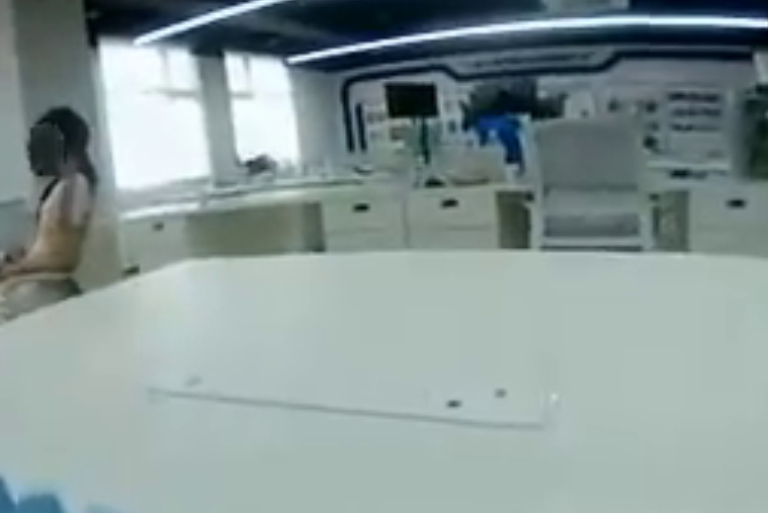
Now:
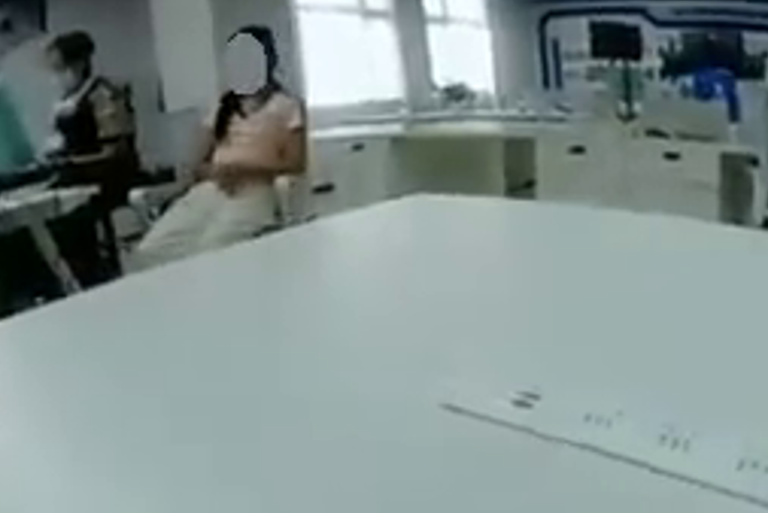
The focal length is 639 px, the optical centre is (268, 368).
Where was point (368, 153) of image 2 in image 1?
[169, 231]
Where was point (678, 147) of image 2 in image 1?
[454, 193]
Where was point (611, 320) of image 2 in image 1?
[290, 328]
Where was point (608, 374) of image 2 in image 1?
[266, 359]
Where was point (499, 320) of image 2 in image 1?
[203, 339]
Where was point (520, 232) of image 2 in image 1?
[255, 279]
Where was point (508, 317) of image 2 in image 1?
[211, 336]
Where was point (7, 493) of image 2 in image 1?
out of view
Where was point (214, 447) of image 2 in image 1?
out of view
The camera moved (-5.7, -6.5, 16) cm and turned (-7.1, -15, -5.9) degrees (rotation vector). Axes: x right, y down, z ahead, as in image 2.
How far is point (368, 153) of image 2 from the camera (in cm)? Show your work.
Same point in image 1: (169, 231)
Lens distortion: too large to triangulate
Depth by eye: about 289.5 cm
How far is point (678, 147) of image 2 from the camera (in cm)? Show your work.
Same point in image 1: (454, 193)
Lens distortion: too large to triangulate
Depth by eye: about 179.7 cm
